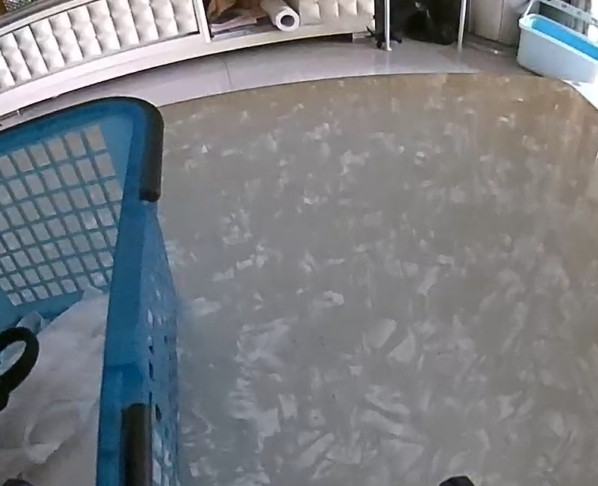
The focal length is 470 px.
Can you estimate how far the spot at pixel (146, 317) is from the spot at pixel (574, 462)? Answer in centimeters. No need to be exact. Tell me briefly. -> Straight line: 23 cm.
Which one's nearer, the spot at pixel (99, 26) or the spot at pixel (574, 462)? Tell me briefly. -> Going with the spot at pixel (574, 462).
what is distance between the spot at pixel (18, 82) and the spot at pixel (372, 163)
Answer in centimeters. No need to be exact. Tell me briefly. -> Around 147 cm, point to point.
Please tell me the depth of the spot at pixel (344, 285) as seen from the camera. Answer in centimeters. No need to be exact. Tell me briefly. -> Maybe 29 cm.
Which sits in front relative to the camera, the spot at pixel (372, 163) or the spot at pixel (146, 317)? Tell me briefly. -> The spot at pixel (146, 317) is closer to the camera.
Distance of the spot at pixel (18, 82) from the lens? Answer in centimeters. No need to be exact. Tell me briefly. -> About 133 cm.
